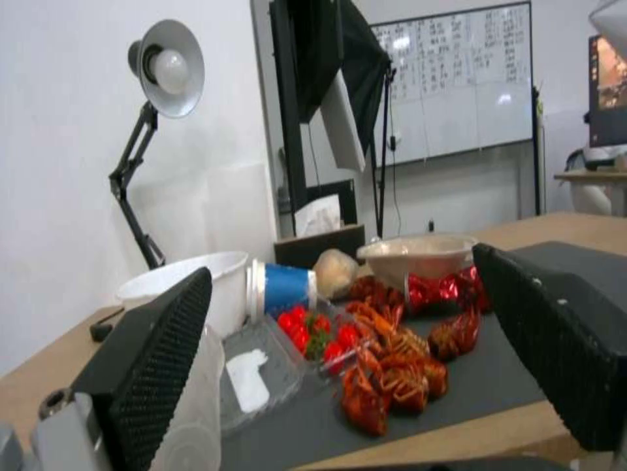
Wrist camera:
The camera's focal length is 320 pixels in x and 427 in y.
Which is nearest the camera out of pixel [264, 294] and pixel [159, 327]? Return JSON.
Answer: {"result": "pixel [159, 327]"}
Please determine whether pixel [427, 23] is closer to the camera than pixel [226, 402]. Return JSON.
Answer: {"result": false}
I'm trying to figure out if pixel [395, 118] or pixel [378, 417] is closer to the camera. Which? Return JSON.
Answer: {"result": "pixel [378, 417]"}
Let me know the depth of pixel [54, 21]. (in centimetres) Return JSON.
Answer: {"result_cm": 76.8}
If you stretched a string from pixel [54, 21] straight to pixel [395, 118], how long would it be? (in centimetres) Return JSON.
Answer: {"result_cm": 236.0}
